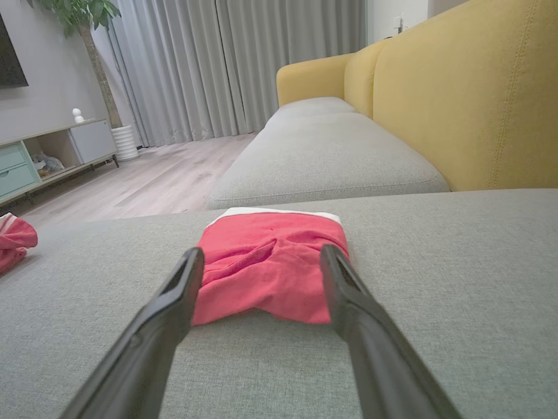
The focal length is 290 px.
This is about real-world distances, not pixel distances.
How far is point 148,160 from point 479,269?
3.242m

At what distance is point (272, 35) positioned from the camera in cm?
333.0

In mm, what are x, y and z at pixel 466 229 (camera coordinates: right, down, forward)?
(208, 23, 331)

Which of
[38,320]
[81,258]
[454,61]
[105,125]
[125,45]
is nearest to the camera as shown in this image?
[38,320]

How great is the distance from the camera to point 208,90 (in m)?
3.590

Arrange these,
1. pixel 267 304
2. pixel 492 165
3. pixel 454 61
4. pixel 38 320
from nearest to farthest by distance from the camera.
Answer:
pixel 267 304
pixel 38 320
pixel 492 165
pixel 454 61

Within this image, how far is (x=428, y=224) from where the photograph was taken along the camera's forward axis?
350mm

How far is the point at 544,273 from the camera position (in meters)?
0.253

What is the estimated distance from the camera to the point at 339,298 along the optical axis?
0.282 feet

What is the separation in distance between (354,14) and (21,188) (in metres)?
3.487

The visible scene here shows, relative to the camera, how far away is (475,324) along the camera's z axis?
21.2cm

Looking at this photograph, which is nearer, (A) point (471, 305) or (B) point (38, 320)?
(A) point (471, 305)

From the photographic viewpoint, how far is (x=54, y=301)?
0.292 m

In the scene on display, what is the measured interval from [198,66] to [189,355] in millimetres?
3861

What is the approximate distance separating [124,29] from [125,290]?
13.624 feet

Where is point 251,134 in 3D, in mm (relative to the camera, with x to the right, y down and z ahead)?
(-354, -943, 3697)

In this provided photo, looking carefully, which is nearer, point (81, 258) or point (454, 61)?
point (81, 258)

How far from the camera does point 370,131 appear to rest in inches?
39.54

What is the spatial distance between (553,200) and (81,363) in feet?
1.880

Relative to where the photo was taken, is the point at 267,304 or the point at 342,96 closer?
the point at 267,304

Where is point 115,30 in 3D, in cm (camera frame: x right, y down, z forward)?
(-193.5, -212.7, 339.0)

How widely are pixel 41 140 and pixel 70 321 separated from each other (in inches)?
114.92

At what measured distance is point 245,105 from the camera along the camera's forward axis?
362.8 centimetres
